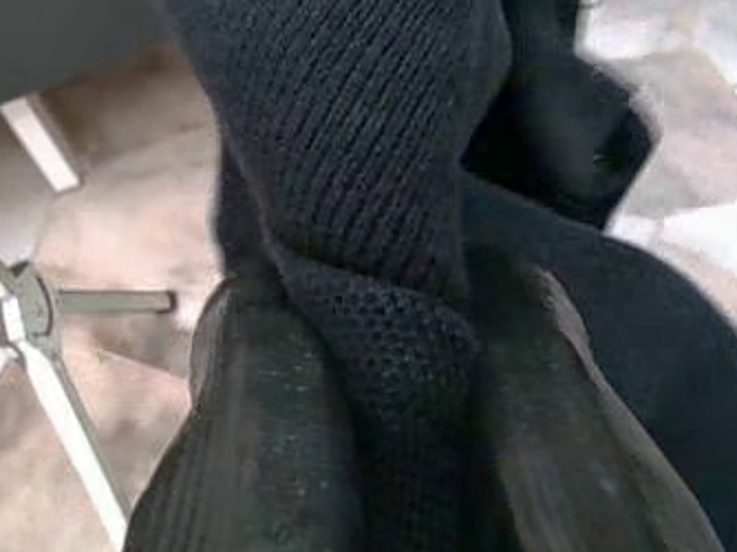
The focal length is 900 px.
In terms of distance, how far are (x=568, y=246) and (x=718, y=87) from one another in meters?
0.989

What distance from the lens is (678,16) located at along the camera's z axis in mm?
1094

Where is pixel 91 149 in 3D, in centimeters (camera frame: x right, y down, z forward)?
(-38.0, -17.4, 120.2)

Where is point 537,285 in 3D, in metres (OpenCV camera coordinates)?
(0.015, 0.001, 0.079)

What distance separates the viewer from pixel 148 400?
92.9 centimetres

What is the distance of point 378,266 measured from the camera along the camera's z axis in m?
0.074

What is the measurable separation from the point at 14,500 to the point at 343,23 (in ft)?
3.016

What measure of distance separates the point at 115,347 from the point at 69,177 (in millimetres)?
285

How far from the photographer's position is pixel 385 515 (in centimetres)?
7.0

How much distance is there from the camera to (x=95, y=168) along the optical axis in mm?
1174

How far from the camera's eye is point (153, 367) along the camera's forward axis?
955mm

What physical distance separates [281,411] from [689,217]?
0.917 m

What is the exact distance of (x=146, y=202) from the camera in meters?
1.112

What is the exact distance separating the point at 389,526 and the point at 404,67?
0.120ft

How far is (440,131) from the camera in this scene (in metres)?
0.074

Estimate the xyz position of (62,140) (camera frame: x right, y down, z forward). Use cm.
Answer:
(-39.5, -17.5, 112.9)

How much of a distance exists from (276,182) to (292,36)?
0.040 feet

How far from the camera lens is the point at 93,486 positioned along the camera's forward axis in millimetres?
666
